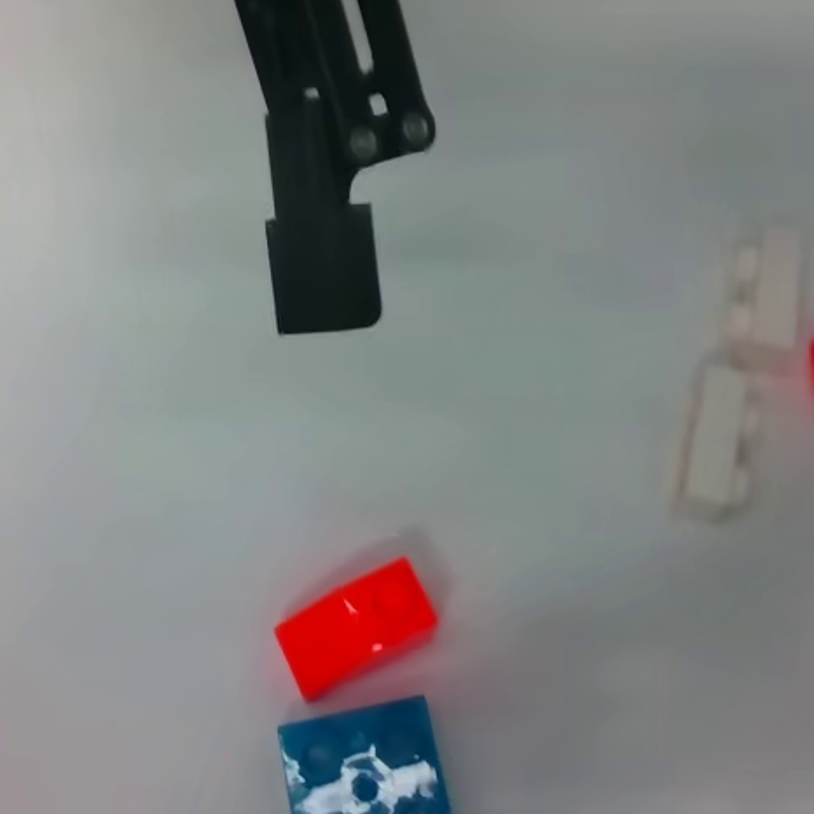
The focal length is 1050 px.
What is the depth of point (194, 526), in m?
0.236
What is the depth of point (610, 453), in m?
0.241
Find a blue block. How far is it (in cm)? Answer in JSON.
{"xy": [369, 760], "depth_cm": 21.0}
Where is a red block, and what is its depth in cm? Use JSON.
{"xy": [381, 613], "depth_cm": 21.5}
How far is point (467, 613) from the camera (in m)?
0.228
